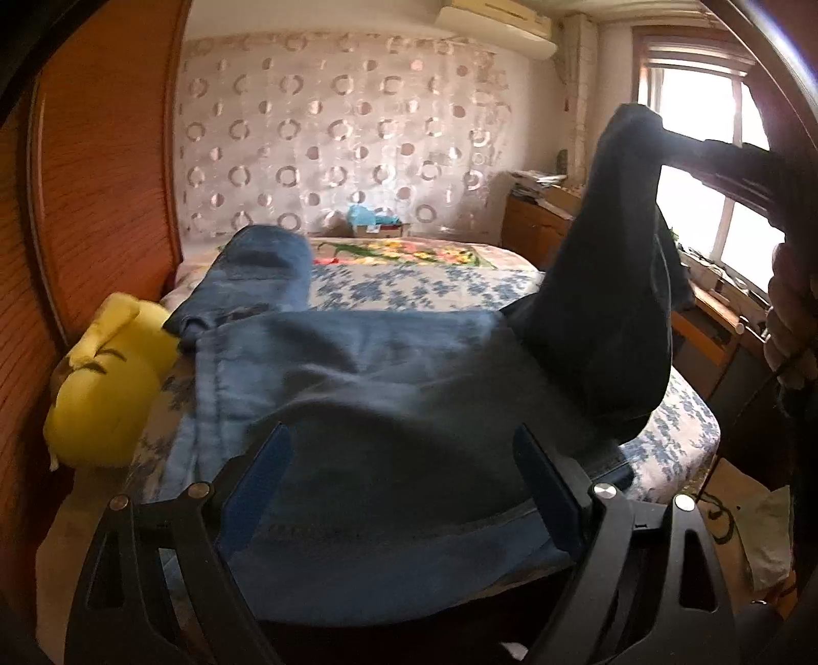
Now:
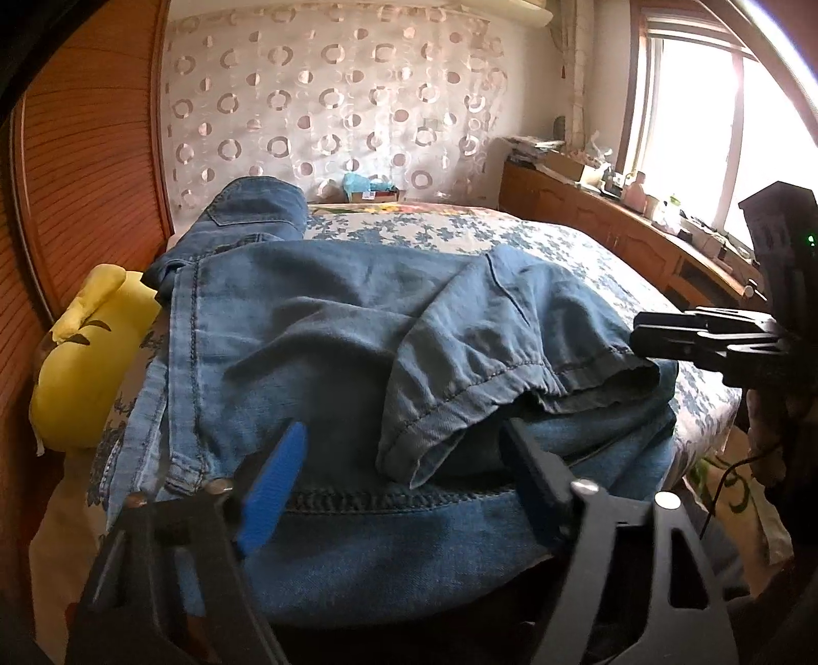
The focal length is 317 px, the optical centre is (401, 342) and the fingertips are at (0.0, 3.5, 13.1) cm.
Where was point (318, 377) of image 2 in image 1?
[322, 437]
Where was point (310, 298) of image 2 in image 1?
[315, 368]
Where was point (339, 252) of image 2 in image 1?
[340, 322]
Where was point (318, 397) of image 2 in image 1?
[322, 454]
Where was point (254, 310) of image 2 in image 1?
[267, 375]
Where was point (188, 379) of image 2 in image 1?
[215, 433]
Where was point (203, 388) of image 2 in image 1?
[227, 441]
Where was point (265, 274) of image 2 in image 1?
[276, 342]
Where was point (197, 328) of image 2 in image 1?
[220, 390]
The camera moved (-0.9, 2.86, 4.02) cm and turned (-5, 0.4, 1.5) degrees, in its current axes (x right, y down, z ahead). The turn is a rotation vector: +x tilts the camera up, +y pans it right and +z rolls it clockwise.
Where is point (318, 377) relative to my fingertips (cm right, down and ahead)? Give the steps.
Match in image 1: (322, 437)
Lens distortion: too large to triangulate
Estimated depth ≈ 15.7 cm
Right of the camera = (x - centre x) * depth / focal length = (318 - 401) * 15.7 / 317 = -4.1 cm
Down from the camera = (y - centre y) * depth / focal length = (377 - 342) * 15.7 / 317 = 1.7 cm
Offset = (right, down, depth) - fingertips = (-4.1, 1.7, 15.7) - (0.0, 3.5, 13.1) = (-4.1, -1.8, 2.6) cm
Between the fingers? no
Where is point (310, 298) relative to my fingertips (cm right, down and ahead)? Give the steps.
Match in image 1: (315, 368)
Lens distortion: small
Corrected for the turn = (315, 368) rotated by (5, -0.4, -1.5) degrees = (313, 343)
Shift in y = 343 - 298 = 45 px
Pixels from centre = 343 - 342 = 1 px
Depth = (focal length * move down - pixels from centre * move ahead) / shift = (317 * 2.86 - 1 * 4.02) / 45 = (906.62 - 4.02) / 45 = 902.6 / 45 = 20.1 cm
Right of the camera ≈ -6.0 cm
Down from the camera ≈ -2.9 cm
Offset = (right, down, depth) - fingertips = (-6.0, -2.9, 20.1) - (0.0, 3.5, 13.1) = (-6.0, -6.4, 7.0) cm
Between the fingers? no
